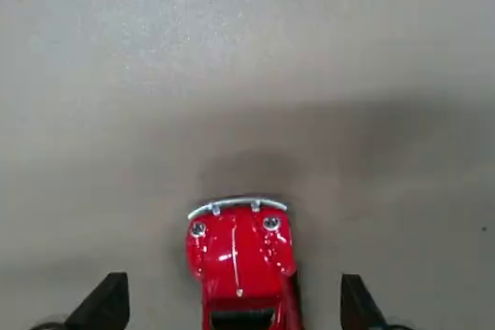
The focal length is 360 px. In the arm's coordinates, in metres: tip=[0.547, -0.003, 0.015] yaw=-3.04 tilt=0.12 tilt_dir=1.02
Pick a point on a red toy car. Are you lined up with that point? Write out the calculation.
Red toy car: at (246, 292)
Spot straight below the gripper: (236, 279)
Offset right in the image ~ 0.006 m
Offset up in the image ~ 0.001 m
Image right, in the arm's axes = (cos(yaw), sin(yaw)) = (cos(-3.04), sin(-3.04)) = (-0.995, -0.101)
Image up, in the arm's axes = (-sin(yaw), cos(yaw)) = (0.101, -0.995)
Move = offset right * image right + offset up * image up = 0.006 * (-0.995, -0.101) + 0.001 * (0.101, -0.995) = (-0.006, -0.002) m
Goal = tip + move = (0.547, -0.003) + (-0.006, -0.002) = (0.541, -0.005) m
Distance to move = sqrt((-0.006)**2 + (-0.002)**2) = 0.006 m
Lined up (within 0.02 m)? 0.006 < 0.02, so yes
